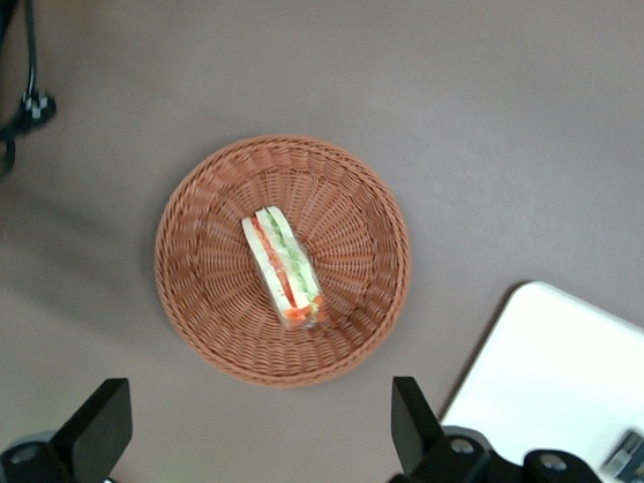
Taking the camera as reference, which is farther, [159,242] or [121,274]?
[121,274]

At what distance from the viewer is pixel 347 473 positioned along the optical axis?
24.12 inches

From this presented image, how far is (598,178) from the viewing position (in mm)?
567

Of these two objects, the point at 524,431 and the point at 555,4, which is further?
the point at 524,431

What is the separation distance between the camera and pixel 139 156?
1.789 feet

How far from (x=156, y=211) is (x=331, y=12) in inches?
12.73

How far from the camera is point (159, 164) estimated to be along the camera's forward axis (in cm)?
54.7

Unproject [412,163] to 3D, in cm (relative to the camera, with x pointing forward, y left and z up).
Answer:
(55.6, -11.2, 9.8)

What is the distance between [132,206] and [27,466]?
49.5cm

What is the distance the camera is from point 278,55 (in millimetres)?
534

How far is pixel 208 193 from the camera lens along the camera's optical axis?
1.721 feet

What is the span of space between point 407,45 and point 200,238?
0.344 metres

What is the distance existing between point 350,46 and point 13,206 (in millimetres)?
462

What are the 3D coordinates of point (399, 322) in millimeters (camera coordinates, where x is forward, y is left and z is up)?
(585, -101, -105)

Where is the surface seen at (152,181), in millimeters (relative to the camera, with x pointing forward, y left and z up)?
(550, 210, 75)

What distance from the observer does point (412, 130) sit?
55.1 centimetres

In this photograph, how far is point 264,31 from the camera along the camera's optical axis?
0.529 meters

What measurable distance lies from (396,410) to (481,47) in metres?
0.521

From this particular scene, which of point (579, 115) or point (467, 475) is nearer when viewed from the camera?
point (467, 475)

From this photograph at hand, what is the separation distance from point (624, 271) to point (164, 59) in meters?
0.641

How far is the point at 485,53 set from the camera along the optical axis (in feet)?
1.776

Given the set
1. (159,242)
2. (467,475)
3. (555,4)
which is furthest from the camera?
(555,4)

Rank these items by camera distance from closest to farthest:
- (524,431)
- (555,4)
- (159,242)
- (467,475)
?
1. (467,475)
2. (159,242)
3. (555,4)
4. (524,431)
